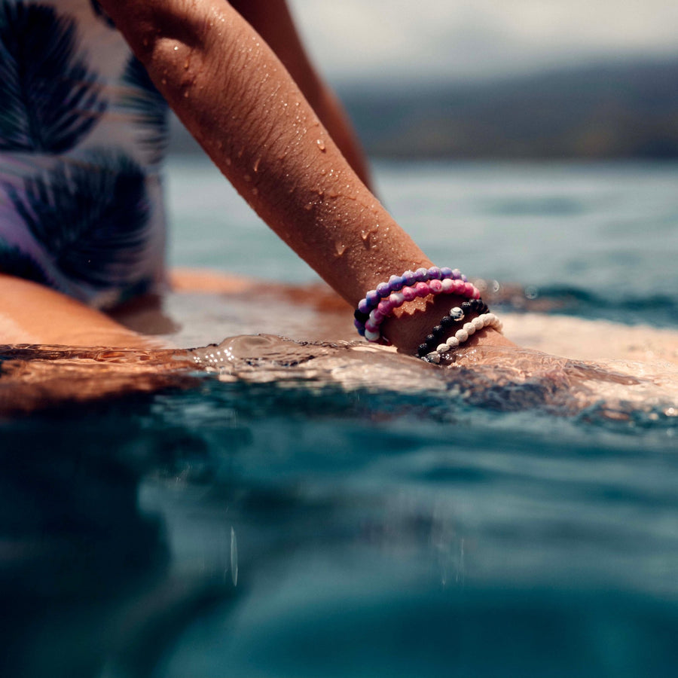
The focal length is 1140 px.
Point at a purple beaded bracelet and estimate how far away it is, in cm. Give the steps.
Pixel: (407, 293)
Edge pixels: (355, 317), (463, 275)
Span in pixels = √((463 − 355)² + (317 − 275)²) = 116 px
Actual span ≈ 6.8 cm
Depth = focal length × actual span / span in pixels = 1140 × 6.8 / 116 = 66.8 cm
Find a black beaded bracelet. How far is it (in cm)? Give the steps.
Pixel: (449, 323)
Edge pixels: (416, 352), (481, 299)
Span in pixels = √((481 − 416)² + (352 − 299)²) = 84 px
Actual span ≈ 4.8 cm
Depth = focal length × actual span / span in pixels = 1140 × 4.8 / 84 = 65.1 cm
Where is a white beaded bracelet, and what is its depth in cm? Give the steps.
Pixel: (463, 335)
Edge pixels: (424, 359), (496, 316)
Span in pixels = √((496 − 424)² + (359 − 316)²) = 84 px
Actual span ≈ 4.8 cm
Depth = focal length × actual span / span in pixels = 1140 × 4.8 / 84 = 65.1 cm
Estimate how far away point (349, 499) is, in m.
0.516
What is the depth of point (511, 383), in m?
0.594
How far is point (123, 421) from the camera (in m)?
0.549
